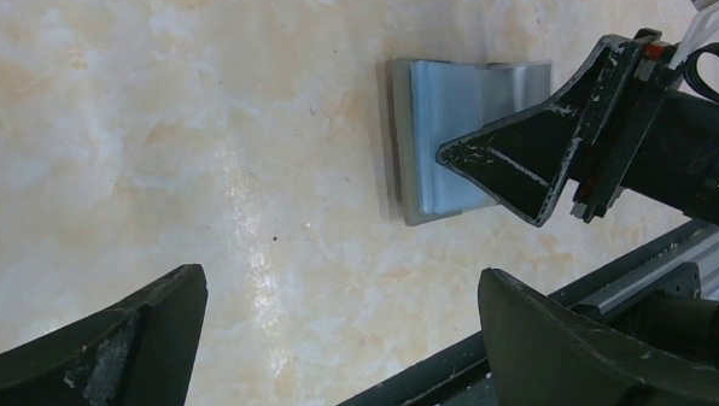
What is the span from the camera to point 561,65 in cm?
44.2

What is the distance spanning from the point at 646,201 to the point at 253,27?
431 mm

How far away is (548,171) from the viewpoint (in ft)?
0.94

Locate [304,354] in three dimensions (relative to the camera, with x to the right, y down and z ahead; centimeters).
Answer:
(-3.3, 9.0, 30.4)

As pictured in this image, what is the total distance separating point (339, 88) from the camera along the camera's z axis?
1.035 ft

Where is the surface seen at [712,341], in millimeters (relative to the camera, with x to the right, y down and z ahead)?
(302, 119, 453)

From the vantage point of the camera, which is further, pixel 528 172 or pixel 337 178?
pixel 337 178

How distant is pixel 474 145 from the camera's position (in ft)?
1.02

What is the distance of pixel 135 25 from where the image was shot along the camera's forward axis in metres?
0.25

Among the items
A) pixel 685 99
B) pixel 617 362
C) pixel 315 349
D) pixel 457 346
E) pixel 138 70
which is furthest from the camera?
pixel 457 346

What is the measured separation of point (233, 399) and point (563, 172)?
0.21 meters

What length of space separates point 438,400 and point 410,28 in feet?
0.84

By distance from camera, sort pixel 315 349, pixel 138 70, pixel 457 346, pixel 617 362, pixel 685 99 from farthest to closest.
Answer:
pixel 457 346 > pixel 315 349 > pixel 685 99 > pixel 138 70 > pixel 617 362

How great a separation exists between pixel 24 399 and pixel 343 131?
26.5 centimetres

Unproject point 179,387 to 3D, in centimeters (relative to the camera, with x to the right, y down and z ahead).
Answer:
(-4.4, 4.5, 12.5)

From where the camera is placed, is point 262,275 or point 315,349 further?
point 315,349

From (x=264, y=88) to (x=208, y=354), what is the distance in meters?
0.15

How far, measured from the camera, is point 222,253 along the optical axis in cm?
27.4

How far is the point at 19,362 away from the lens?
0.253 feet

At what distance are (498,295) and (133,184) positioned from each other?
188 mm

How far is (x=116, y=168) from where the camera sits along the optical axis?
243mm

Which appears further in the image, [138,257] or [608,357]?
[138,257]

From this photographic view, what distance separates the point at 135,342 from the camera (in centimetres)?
9.7
